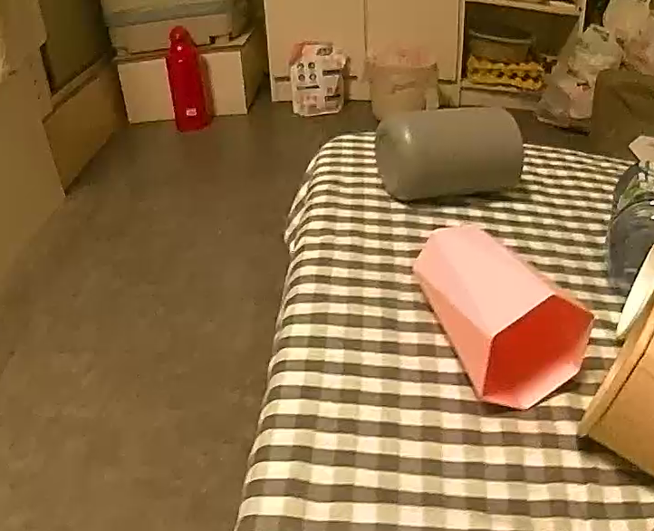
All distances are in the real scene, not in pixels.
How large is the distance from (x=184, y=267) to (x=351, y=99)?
3.750 feet

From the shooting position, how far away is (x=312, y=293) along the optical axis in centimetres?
33.5

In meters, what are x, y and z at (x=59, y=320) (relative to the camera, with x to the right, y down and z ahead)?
(-0.567, 0.099, 1.087)

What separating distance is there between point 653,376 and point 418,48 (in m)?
1.939

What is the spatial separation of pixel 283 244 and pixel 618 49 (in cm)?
150.5

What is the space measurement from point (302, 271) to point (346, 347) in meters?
0.074

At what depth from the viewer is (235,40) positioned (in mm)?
1896

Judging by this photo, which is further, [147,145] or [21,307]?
[147,145]

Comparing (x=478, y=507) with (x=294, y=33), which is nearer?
(x=478, y=507)

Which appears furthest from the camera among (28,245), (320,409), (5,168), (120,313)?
(28,245)

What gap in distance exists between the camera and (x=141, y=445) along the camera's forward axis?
82.8 centimetres

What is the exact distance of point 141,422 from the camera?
866 millimetres

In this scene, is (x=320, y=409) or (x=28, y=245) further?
(x=28, y=245)

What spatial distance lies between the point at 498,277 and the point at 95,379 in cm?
88.0

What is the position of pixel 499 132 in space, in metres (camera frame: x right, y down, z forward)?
(0.131, -0.105, 0.407)

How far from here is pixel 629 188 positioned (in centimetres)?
35.7

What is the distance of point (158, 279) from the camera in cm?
118.9

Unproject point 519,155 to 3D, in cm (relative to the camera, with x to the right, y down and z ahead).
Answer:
(14.8, -9.0, 41.1)

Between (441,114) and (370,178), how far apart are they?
3.30 inches

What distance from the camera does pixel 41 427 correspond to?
0.853 meters

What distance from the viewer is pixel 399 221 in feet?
1.330

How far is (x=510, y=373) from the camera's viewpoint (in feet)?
0.837

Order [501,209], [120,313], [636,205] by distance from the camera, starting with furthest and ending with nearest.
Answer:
[120,313]
[501,209]
[636,205]
